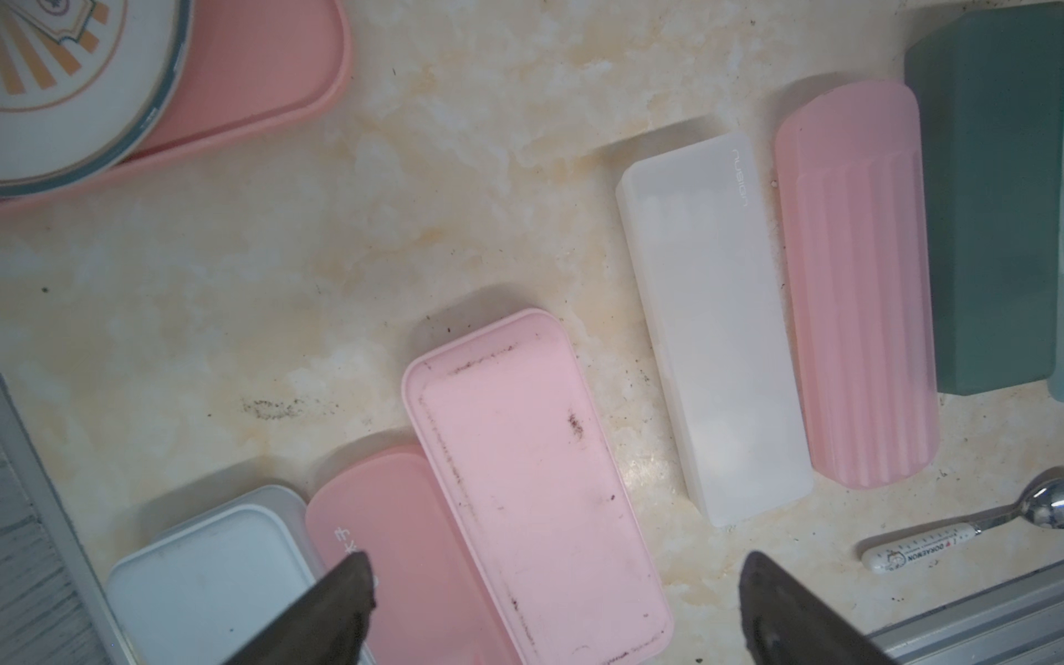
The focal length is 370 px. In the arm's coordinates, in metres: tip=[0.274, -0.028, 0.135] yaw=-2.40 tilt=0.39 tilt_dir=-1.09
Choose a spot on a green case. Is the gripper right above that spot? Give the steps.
Green case: pixel (984, 70)
Going straight down, the gripper lands at: (523, 434)
Error right in the image: about 0.247 m
Error up in the image: about 0.179 m
Image right, in the arm's axes = (cos(yaw), sin(yaw)) = (cos(-2.40), sin(-2.40)) = (-0.737, -0.675)
Image up, in the arm's axes = (-sin(yaw), cos(yaw)) = (0.675, -0.737)
Move = error right * image right + error up * image up = 0.247 * (-0.737, -0.675) + 0.179 * (0.675, -0.737) = (-0.061, -0.299) m
New position = tip + move = (0.274, -0.028) + (-0.061, -0.299) = (0.213, -0.327) m
Length of the move = sqrt((-0.061)^2 + (-0.299)^2) = 0.305 m
Lined up (within 0.02 m)? 0.305 >= 0.02, so no
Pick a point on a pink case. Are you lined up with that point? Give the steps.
Pink case: pixel (848, 142)
Going straight down, the gripper lands at: (523, 434)
Error right in the image: about 0.183 m
Error up in the image: about 0.147 m
Image right, in the arm's axes = (cos(yaw), sin(yaw)) = (cos(-2.40), sin(-2.40)) = (-0.737, -0.675)
Image up, in the arm's axes = (-sin(yaw), cos(yaw)) = (0.675, -0.737)
Move = error right * image right + error up * image up = 0.183 * (-0.737, -0.675) + 0.147 * (0.675, -0.737) = (-0.036, -0.232) m
New position = tip + move = (0.274, -0.028) + (-0.036, -0.232) = (0.238, -0.260) m
Length of the move = sqrt((-0.036)^2 + (-0.232)^2) = 0.235 m
Lined up (within 0.02 m)? 0.235 >= 0.02, so no
